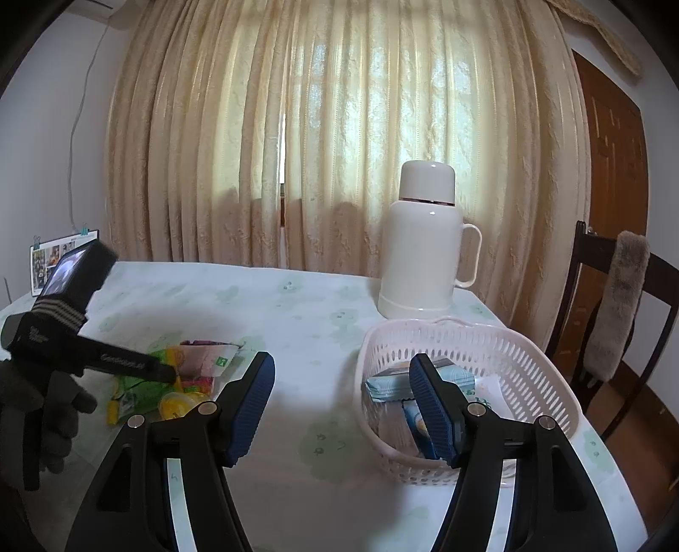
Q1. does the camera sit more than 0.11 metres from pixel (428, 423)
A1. no

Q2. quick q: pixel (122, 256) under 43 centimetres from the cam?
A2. no

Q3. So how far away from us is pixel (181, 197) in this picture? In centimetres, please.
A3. It's about 88.4 centimetres away.

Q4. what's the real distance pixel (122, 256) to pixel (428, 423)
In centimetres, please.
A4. ~154.6 centimetres

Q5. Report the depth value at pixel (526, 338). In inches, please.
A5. Close to 8.0 inches.

